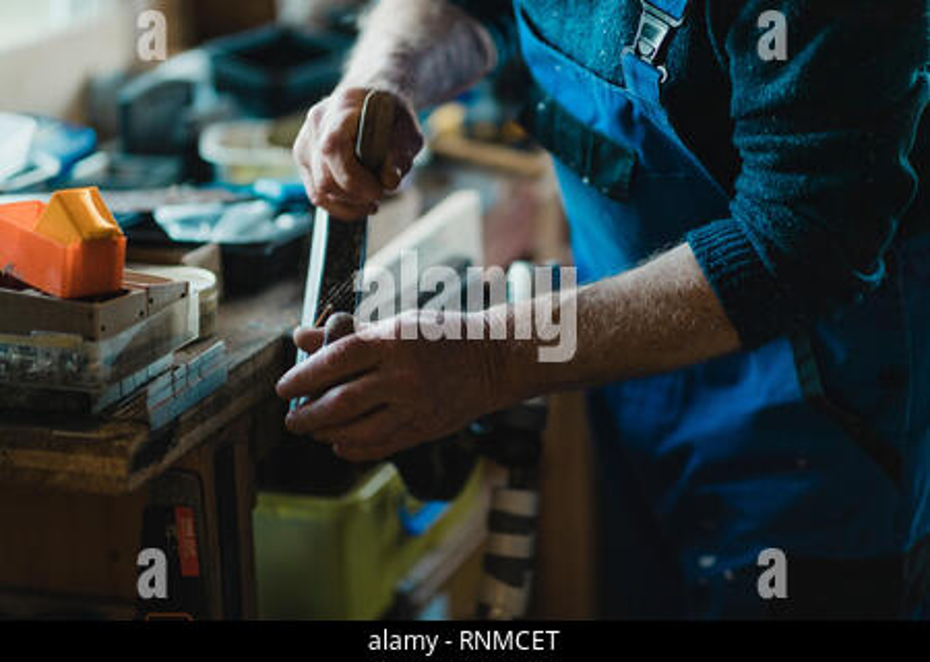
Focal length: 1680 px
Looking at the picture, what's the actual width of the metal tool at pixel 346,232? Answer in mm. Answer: approx. 37mm
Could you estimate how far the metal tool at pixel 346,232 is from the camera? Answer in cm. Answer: approx. 123.3cm
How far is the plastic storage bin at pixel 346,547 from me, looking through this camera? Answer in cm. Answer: approx. 135.5cm
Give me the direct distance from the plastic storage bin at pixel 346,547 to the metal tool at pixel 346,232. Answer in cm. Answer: approx. 27.5cm
